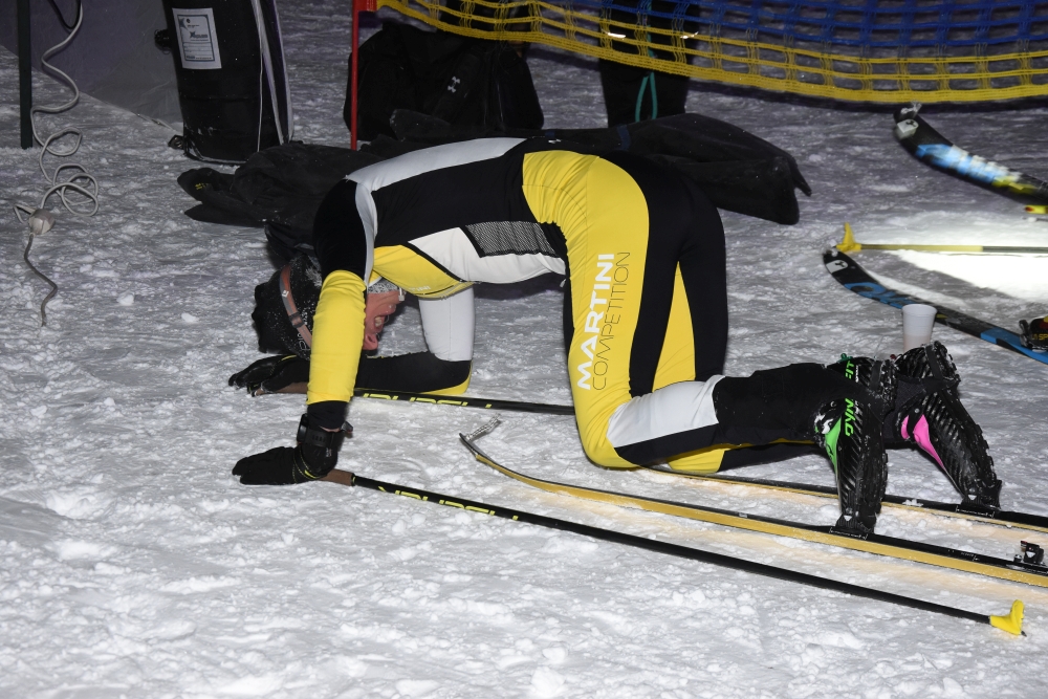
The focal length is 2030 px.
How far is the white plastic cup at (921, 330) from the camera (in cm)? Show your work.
Endpoints: (916, 303), (916, 348)
Physical size: about 15.4 cm
Apparent size = 348 - 303 = 45 px
Distance from the camera = focal length * physical size / apparent size = 2030 * 15.4 / 45 = 694.7 cm
